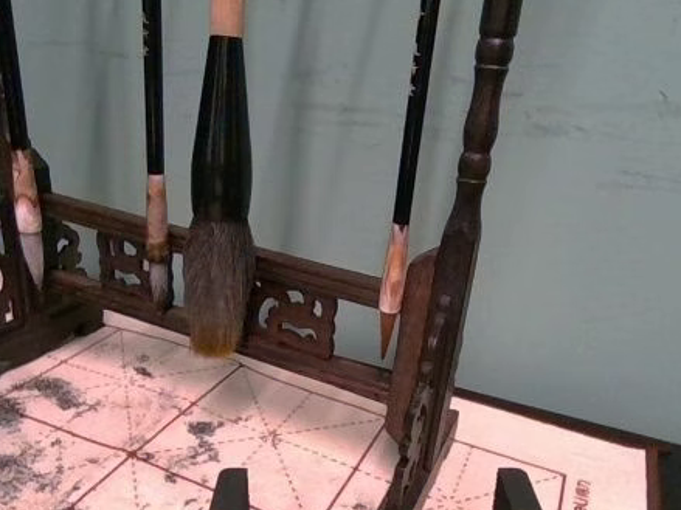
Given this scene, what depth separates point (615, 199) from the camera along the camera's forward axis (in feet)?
1.107

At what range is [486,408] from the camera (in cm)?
36.4

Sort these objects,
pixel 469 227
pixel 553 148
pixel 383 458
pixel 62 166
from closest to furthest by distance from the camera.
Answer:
1. pixel 469 227
2. pixel 383 458
3. pixel 553 148
4. pixel 62 166

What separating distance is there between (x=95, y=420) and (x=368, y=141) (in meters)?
0.223

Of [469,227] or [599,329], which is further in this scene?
[599,329]

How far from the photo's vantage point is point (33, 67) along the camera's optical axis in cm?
45.0

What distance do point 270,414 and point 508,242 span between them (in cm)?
17.2

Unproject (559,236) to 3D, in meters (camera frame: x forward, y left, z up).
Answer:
(0.354, -0.127, 0.011)

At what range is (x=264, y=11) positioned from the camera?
374 millimetres

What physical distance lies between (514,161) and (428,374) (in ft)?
0.519

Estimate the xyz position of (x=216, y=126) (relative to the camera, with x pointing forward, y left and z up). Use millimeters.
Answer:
(247, 49, 51)

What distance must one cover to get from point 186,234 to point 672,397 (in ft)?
0.967

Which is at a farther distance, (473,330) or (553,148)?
(473,330)

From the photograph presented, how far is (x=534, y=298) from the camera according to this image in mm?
369

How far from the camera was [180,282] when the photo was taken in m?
0.338

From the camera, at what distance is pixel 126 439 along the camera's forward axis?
0.312 meters

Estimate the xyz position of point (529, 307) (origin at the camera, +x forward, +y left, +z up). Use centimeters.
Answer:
(37.2, -11.6, -3.3)

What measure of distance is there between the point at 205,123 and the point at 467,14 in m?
0.168

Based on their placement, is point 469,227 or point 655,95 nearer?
point 469,227

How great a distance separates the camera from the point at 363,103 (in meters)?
0.369

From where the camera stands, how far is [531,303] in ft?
1.216

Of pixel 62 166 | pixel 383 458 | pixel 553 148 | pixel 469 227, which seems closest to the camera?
pixel 469 227
